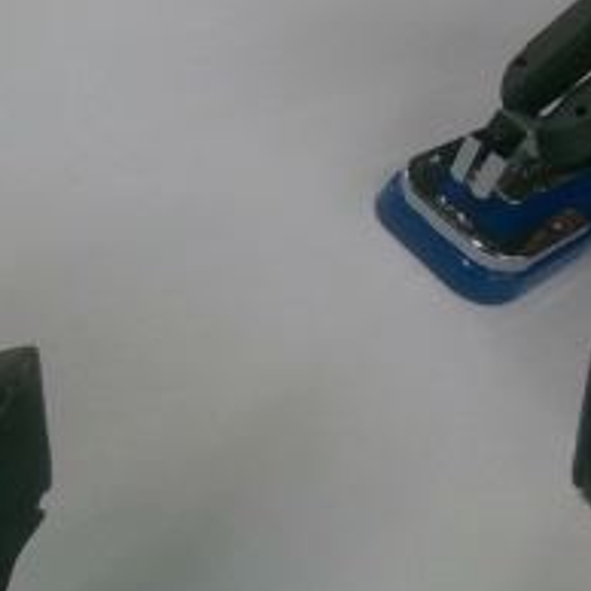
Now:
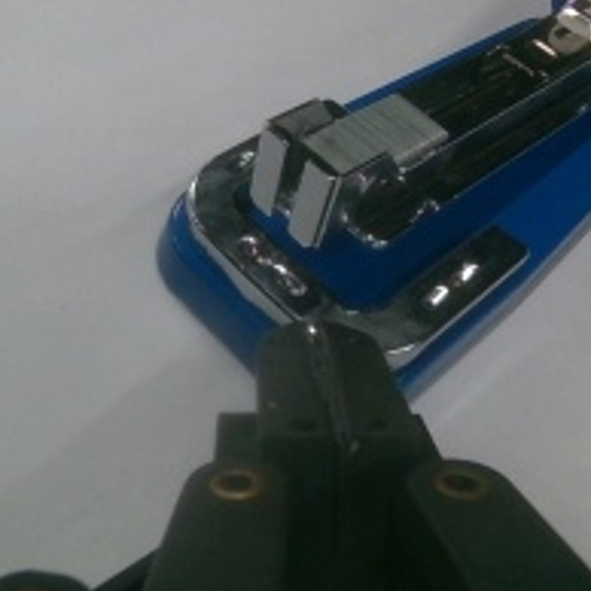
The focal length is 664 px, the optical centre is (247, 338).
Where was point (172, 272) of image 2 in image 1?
[386, 217]
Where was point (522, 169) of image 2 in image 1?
[587, 180]
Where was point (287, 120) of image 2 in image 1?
[478, 133]
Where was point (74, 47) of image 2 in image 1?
[308, 90]
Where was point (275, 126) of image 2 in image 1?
[473, 135]
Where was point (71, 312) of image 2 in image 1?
[331, 232]
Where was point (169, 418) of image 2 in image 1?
[390, 288]
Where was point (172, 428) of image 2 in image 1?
[392, 293]
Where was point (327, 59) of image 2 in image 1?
[461, 112]
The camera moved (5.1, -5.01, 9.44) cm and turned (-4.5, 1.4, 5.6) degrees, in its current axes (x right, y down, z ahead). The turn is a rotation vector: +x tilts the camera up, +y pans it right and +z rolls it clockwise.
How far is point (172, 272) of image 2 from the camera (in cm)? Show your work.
In image 1: (386, 217)
Lens distortion: small
Without the rotation = (386, 217) rotated by (4.5, -1.4, -5.6) degrees = (356, 151)
Disparity in x = 356 - 172 = 184 px
Pixels from centre = 356 - 247 = 109 px
Depth = (focal length * move right - pixels from centre * move ahead) / disparity = (664 * 5.1 - 109 * 9.44) / 184 = (3386.4 - 1028.96) / 184 = 2357.44 / 184 = 12.8 cm
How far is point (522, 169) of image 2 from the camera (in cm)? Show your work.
In image 1: (587, 180)
Lens distortion: small
Without the rotation = (587, 180) rotated by (4.5, -1.4, -5.6) degrees = (555, 94)
Disparity in y = 94 - 169 = -75 px
Pixels from centre = 94 - 338 = -244 px
Depth = (focal length * move down - pixels from centre * move ahead) / disparity = (664 * (-5.01) - (-244) * 9.44) / (-75) = (-3326.64 - (-2303.36)) / (-75) = -1023.28 / (-75) = 13.6 cm
